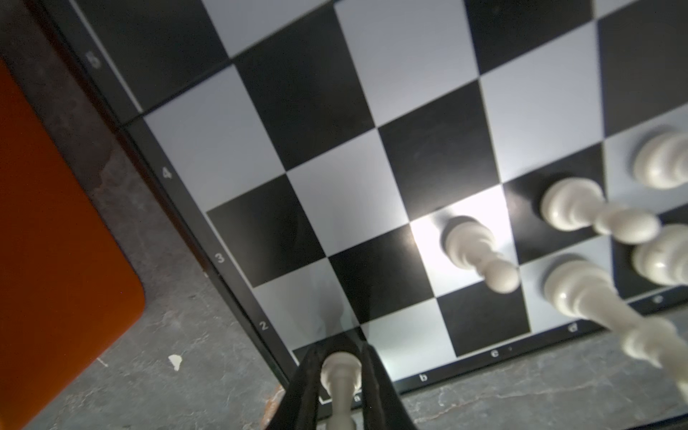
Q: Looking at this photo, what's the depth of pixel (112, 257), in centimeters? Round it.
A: 10 centimeters
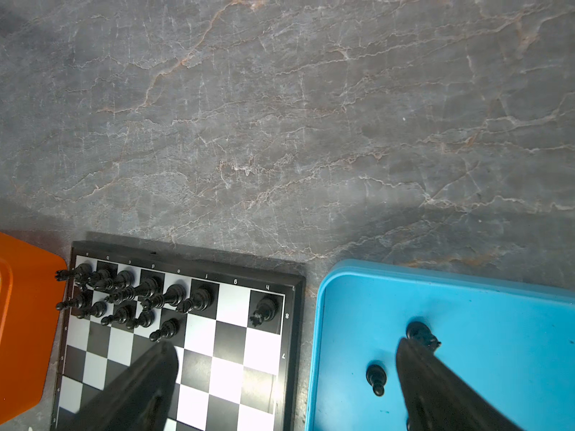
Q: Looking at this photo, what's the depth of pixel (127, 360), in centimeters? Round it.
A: 25 centimeters
